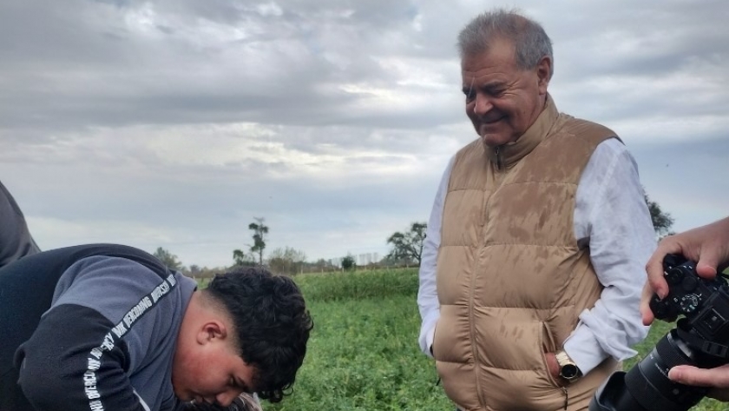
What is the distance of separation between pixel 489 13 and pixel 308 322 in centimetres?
149

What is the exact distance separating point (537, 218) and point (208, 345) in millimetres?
1250

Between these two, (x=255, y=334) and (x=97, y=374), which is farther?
(x=255, y=334)

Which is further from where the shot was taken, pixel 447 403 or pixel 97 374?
pixel 447 403

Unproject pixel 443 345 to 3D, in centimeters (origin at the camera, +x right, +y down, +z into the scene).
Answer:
(29, 52, 323)

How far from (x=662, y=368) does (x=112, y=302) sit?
1.44 m

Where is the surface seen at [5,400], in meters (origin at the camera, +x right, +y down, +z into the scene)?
(-0.99, 0.53, 2.39)

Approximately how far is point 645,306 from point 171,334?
1.31m

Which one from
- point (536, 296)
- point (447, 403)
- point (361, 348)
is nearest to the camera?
point (536, 296)

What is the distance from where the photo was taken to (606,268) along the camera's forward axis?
305 centimetres

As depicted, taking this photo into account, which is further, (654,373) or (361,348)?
(361,348)

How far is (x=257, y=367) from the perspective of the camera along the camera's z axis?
2602 mm

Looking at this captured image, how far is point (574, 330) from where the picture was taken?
3049mm

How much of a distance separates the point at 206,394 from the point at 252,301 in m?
0.33

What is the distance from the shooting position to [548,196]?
309 cm

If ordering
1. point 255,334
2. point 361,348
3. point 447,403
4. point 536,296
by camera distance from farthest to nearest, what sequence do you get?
point 361,348
point 447,403
point 536,296
point 255,334

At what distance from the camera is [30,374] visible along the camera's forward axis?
214 cm

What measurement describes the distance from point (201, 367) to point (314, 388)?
4477 mm

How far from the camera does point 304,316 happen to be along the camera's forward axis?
2.71 metres

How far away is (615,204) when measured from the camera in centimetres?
307

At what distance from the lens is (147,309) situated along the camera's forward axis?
2.32 metres

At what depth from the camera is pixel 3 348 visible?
2383mm

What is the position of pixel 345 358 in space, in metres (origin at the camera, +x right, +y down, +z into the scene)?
(-0.19, 1.54, 8.77)
